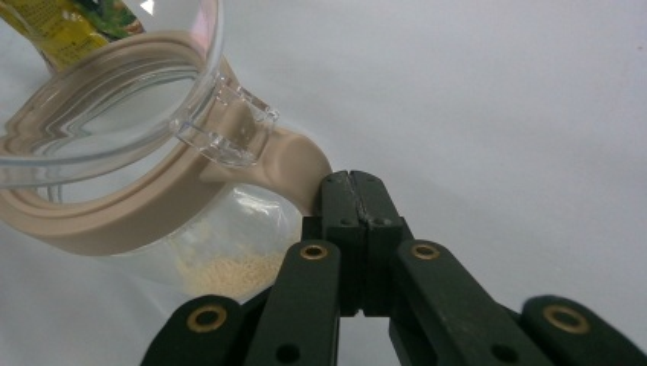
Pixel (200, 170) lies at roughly 8.6 centimeters from the camera.
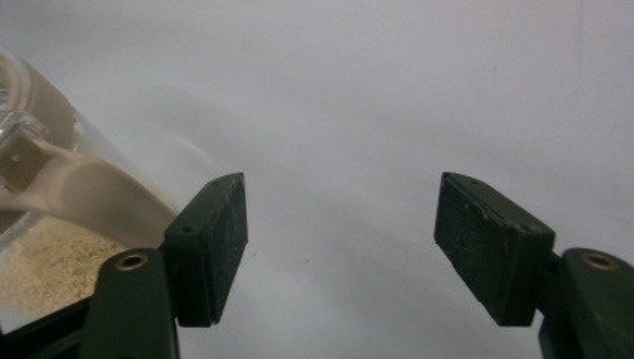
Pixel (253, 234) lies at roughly 16.7 centimeters from the camera.
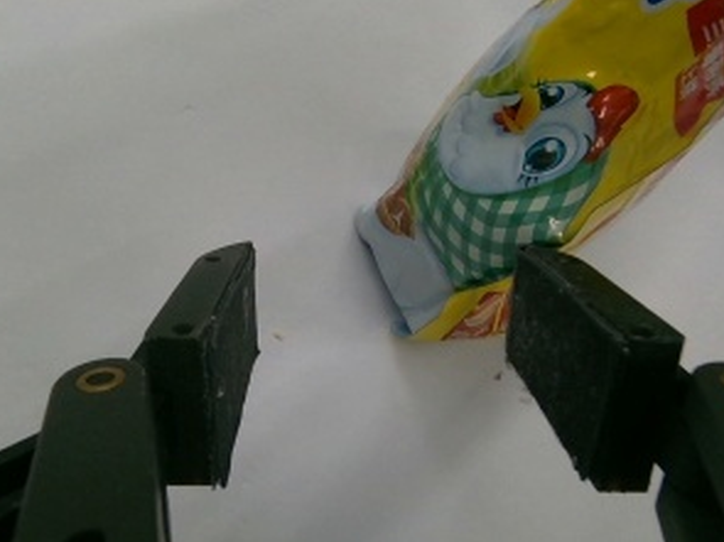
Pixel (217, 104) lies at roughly 20.0 centimeters from the camera.
